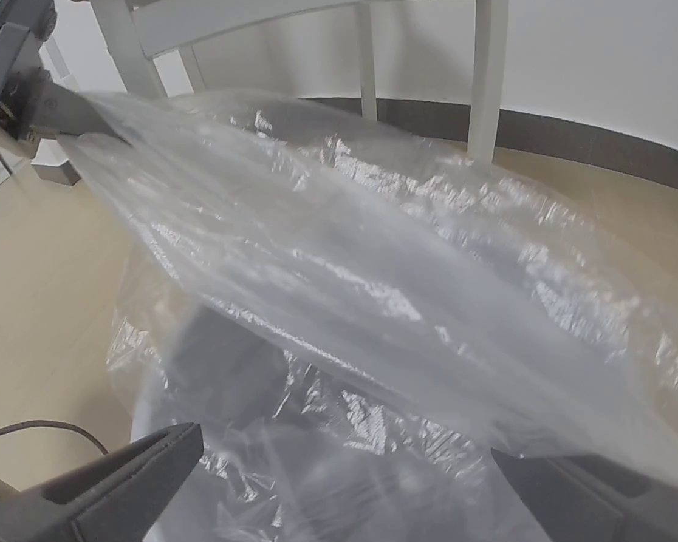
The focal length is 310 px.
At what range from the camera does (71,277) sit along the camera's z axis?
60.5 cm

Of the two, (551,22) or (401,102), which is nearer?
(551,22)

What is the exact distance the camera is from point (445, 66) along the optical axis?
1.959ft

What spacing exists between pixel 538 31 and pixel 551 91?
12.9 cm

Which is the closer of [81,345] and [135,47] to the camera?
[135,47]

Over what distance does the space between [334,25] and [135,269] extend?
2.291 ft

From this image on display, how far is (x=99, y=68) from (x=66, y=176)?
500mm

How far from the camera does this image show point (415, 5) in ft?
1.722

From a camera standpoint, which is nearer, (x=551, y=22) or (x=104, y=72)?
(x=551, y=22)

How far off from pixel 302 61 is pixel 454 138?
17.19 inches

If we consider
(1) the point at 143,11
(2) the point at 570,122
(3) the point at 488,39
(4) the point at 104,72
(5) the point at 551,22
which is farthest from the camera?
(4) the point at 104,72

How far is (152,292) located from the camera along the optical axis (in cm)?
51.5

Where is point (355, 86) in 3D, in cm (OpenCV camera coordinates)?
(4.0, -46.1, 71.9)

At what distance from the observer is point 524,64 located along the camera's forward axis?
0.515 meters

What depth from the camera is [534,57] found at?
495 mm

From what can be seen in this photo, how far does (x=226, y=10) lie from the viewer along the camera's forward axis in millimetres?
182

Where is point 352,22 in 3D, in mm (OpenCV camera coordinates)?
(30, -565, 601)

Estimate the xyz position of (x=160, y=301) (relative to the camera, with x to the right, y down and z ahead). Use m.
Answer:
(-0.306, 0.052, 0.495)

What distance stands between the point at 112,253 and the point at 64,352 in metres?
0.256

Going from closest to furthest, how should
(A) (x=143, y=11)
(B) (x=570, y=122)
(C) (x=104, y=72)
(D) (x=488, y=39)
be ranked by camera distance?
(A) (x=143, y=11) → (D) (x=488, y=39) → (B) (x=570, y=122) → (C) (x=104, y=72)

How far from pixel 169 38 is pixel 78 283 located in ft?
2.108

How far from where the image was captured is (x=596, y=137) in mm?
538

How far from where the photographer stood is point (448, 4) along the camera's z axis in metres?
0.497
